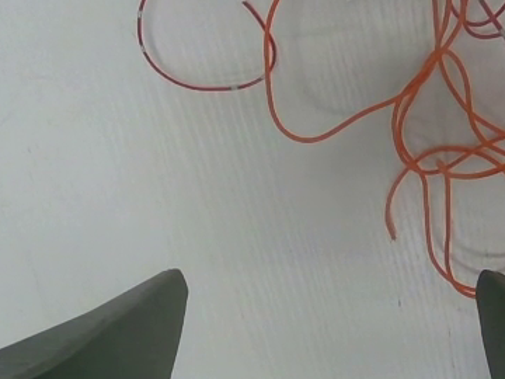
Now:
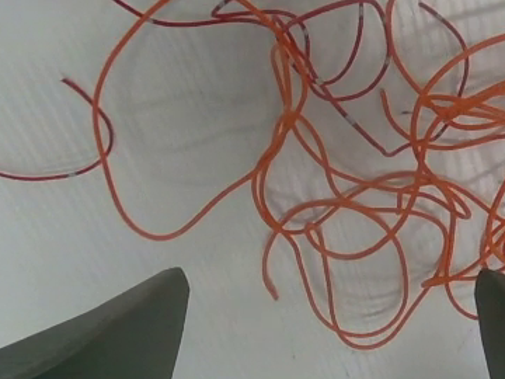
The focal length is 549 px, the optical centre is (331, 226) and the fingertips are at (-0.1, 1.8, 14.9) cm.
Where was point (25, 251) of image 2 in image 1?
[181, 156]
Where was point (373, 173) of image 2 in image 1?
out of view
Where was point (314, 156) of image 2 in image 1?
[458, 98]
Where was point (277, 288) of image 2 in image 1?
[396, 228]
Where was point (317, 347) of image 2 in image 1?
[425, 298]
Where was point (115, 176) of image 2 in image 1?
[273, 93]
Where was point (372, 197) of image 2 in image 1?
out of view
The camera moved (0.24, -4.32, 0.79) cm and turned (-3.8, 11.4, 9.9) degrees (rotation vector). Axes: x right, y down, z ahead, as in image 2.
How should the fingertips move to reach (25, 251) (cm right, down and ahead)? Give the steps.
Same point in image 1: (181, 156)
Lens distortion: small
With the camera's turn undone = (181, 156) rotated by (3.8, -11.4, -9.9) degrees = (39, 151)
Disparity in y = 151 − 251 = -100 px
Pixels from centre = 151 − 226 = -75 px
Depth = (focal length × move down − pixels from centre × move ahead) / disparity = (549 × (-4.32) − (-75) × 0.79) / (-100) = (-2371.68 − (-59.25)) / (-100) = -2312.43 / (-100) = 23.1 cm
Right of the camera = (x − centre x) × depth / focal length = (25 − 331) × 23.1 / 549 = -12.9 cm
Down from the camera = (y − centre y) × depth / focal length = (251 − 226) × 23.1 / 549 = 1.1 cm
Offset = (right, down, depth) − fingertips = (-12.9, 1.1, 23.1) − (-0.1, 1.8, 14.9) = (-12.8, -0.7, 8.2) cm
Would the fingertips close on that exact spot? no
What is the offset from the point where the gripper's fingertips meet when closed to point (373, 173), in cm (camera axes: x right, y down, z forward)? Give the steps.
Same point in image 1: out of view, so can't triangulate
Depth ≈ 21.7 cm
Right of the camera = (x − centre x) × depth / focal length = (373 − 331) × 21.7 / 549 = 1.7 cm
Down from the camera = (y − centre y) × depth / focal length = (173 − 226) × 21.7 / 549 = -2.1 cm
Offset = (right, down, depth) − fingertips = (1.7, -2.1, 21.7) − (-0.1, 1.8, 14.9) = (1.8, -3.9, 6.8) cm
Would the fingertips close on that exact spot? no
